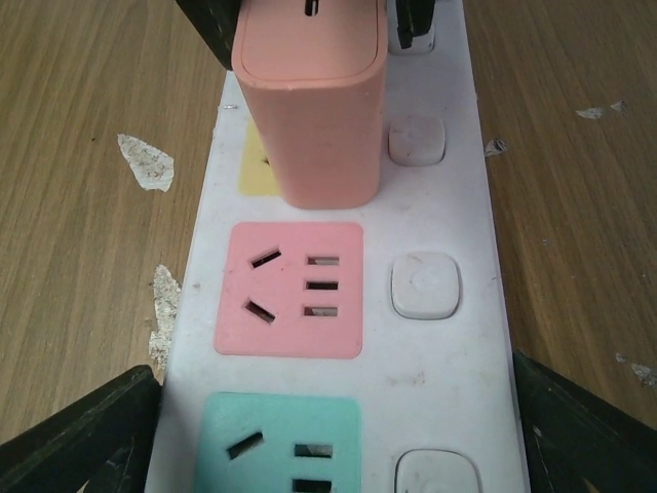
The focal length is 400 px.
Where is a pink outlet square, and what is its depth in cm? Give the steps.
Position in the image: (291, 302)
Edges: (223, 288), (361, 290)
Apparent span = √((361 − 223)² + (290 − 288)²) = 138 px
True span ≈ 3.3 cm
Distance from the camera = focal length × true span ÷ apparent span = 400 × 3.3 ÷ 138 = 9.6 cm
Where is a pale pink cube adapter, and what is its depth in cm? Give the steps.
Position in the image: (309, 57)
Edges: (248, 104), (383, 104)
Apparent span = 383 − 248 = 135 px
True span ≈ 2.4 cm
Distance from the camera = focal length × true span ÷ apparent span = 400 × 2.4 ÷ 135 = 7.1 cm
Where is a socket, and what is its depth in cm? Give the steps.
Position in the image: (263, 442)
Edges: (199, 442), (359, 442)
Apparent span = 359 − 199 = 160 px
True span ≈ 3.3 cm
Distance from the camera = focal length × true span ÷ apparent span = 400 × 3.3 ÷ 160 = 8.2 cm
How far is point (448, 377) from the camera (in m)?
0.084
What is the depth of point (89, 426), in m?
0.066
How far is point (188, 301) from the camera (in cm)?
9.6
